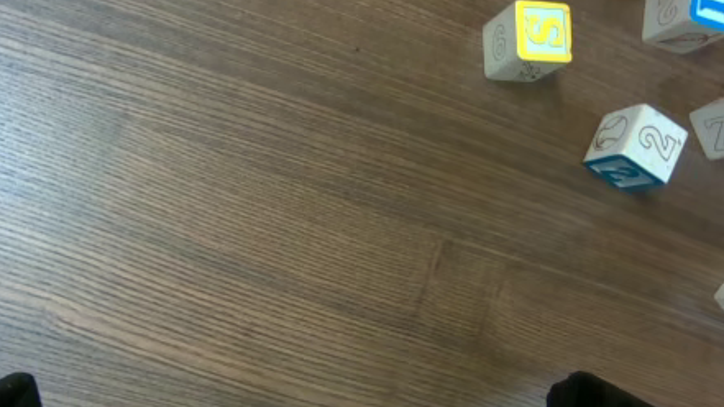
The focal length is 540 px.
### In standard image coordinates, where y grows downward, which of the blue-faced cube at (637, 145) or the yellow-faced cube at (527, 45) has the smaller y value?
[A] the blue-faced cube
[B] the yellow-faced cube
[B]

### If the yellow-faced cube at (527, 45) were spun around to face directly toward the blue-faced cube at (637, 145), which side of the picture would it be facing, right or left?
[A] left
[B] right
[B]

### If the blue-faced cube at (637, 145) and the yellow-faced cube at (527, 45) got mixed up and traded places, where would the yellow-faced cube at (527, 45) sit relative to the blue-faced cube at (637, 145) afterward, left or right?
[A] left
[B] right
[B]

